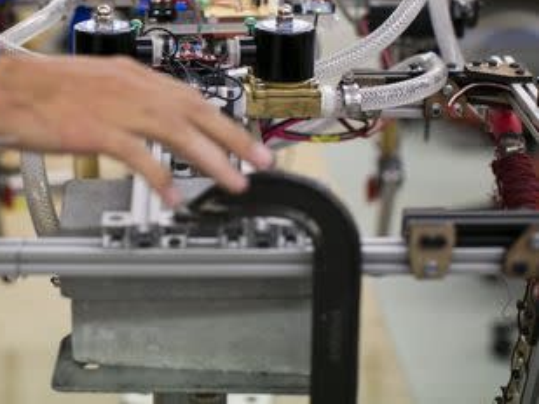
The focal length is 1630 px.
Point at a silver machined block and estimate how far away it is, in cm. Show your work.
Pixel: (182, 309)
Opposite edges: (63, 277), (309, 357)
Apparent size = √((309 − 63)² + (357 − 277)²) = 259 px
Real size ≈ 19.3 cm
Distance from the camera = focal length × real size ÷ apparent size = 1630 × 19.3 ÷ 259 = 121.5 cm
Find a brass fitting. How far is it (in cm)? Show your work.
Pixel: (281, 98)
Opposite edges: (245, 94), (320, 101)
Apparent size = √((320 − 245)² + (101 − 94)²) = 75 px
Real size ≈ 6.0 cm
Distance from the camera = focal length × real size ÷ apparent size = 1630 × 6.0 ÷ 75 = 130.4 cm
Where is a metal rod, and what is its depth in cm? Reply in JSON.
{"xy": [180, 258], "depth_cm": 115.2}
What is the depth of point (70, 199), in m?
1.250
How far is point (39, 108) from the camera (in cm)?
110.1
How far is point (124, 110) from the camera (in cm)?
109.8
